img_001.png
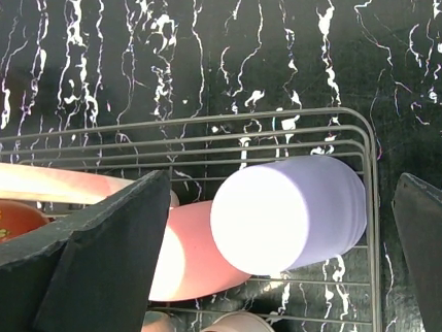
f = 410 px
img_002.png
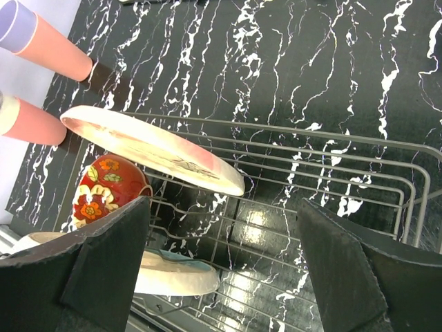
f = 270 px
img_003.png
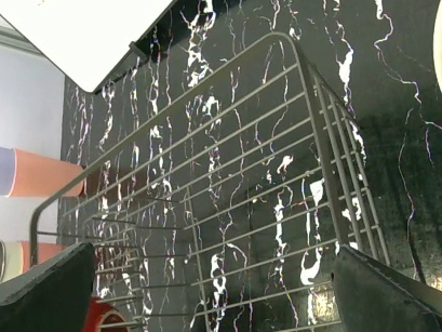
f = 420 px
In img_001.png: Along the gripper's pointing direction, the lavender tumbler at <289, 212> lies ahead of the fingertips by 0.024 meters.
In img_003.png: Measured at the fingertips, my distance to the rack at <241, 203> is 0.307 meters.
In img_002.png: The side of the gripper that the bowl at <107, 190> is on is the left.
